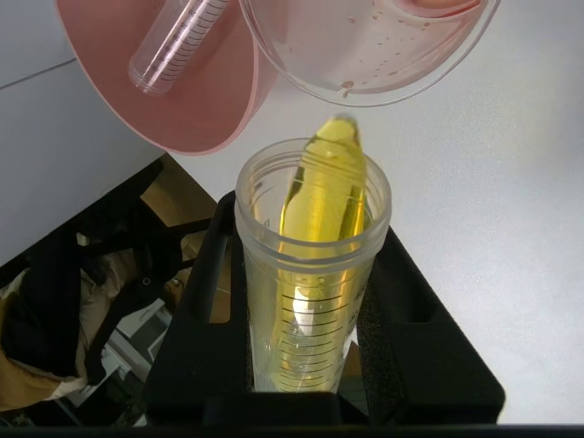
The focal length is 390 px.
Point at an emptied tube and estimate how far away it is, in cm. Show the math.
Pixel: (179, 45)
Opposite edges: (153, 22), (194, 51)
Size in the image = sqrt((194 - 153)**2 + (51 - 22)**2) = 50 px
Real size ~ 2.9 cm
Depth = focal length * real size / size in the image = 390 * 2.9 / 50 = 22.6 cm
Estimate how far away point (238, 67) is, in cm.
26.6
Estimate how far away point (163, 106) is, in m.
0.270
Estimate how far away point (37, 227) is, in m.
0.658
